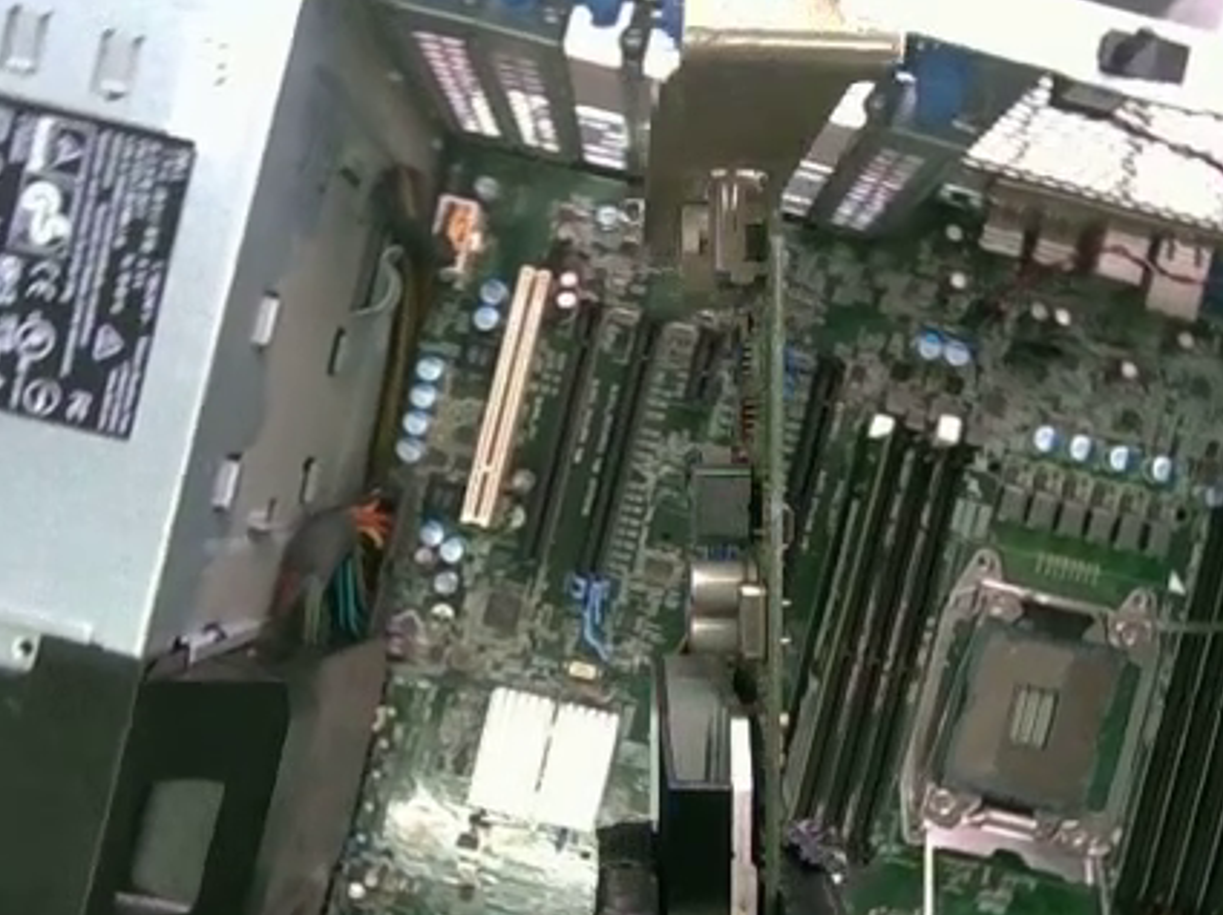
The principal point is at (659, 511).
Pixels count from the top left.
- From the gripper camera's point of view, where exactly is the processor socket? Please answer with x, y, z in centimeters using the axes x right, y down, z forward.
= (12.7, 6.1, 38.0)
